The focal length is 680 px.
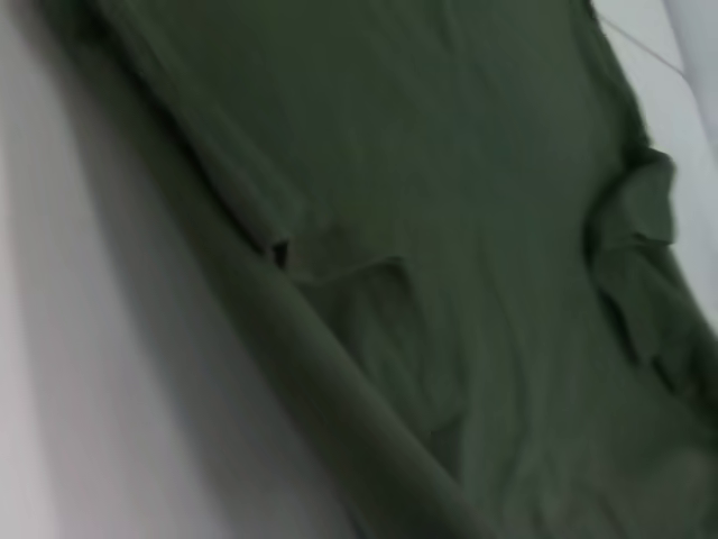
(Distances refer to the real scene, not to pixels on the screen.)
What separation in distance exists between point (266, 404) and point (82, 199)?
0.085 m

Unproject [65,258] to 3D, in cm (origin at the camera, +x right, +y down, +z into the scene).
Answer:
(-7.8, -0.4, 18.7)

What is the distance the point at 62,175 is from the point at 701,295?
0.593 metres

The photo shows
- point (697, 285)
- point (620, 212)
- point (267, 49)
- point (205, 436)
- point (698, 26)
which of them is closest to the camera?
point (205, 436)

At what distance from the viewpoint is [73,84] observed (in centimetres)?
20.5

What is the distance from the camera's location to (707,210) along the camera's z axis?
736mm

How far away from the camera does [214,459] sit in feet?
0.666

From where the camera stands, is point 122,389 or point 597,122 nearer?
point 122,389

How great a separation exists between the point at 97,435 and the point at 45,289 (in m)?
0.041

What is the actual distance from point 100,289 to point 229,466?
0.212 feet

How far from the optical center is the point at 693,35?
2.640ft

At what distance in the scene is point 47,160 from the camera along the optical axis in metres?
0.192

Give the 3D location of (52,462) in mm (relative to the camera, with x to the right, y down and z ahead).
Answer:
(-74, 46, 170)

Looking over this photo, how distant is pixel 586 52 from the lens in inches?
20.76

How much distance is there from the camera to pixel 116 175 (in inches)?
8.13

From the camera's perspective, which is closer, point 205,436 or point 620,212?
point 205,436

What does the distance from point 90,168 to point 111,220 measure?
16 mm

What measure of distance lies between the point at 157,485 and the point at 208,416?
1.00 inches

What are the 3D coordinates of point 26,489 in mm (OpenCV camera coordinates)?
(-77, 51, 164)

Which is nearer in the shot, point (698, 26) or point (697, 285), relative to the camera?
point (697, 285)

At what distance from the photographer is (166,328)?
204mm

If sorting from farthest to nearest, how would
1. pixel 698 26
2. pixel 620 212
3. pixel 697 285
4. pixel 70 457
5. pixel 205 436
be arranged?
1. pixel 698 26
2. pixel 697 285
3. pixel 620 212
4. pixel 205 436
5. pixel 70 457

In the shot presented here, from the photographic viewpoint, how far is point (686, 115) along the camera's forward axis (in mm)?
785
